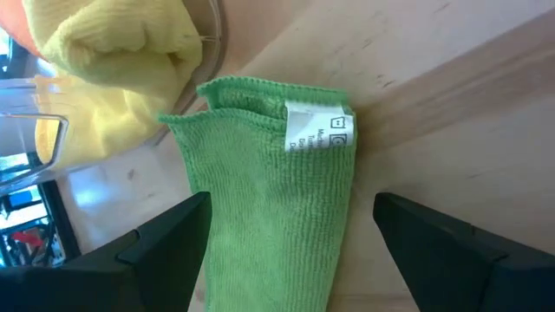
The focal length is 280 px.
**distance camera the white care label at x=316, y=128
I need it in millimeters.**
99 mm.

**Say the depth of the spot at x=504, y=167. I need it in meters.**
0.081 m.

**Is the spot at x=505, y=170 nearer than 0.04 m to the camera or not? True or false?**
False.

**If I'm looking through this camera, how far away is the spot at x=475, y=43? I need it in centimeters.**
7.9 cm.

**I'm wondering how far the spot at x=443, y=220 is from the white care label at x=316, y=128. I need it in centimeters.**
4.8 cm.

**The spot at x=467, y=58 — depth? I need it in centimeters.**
8.1 cm.

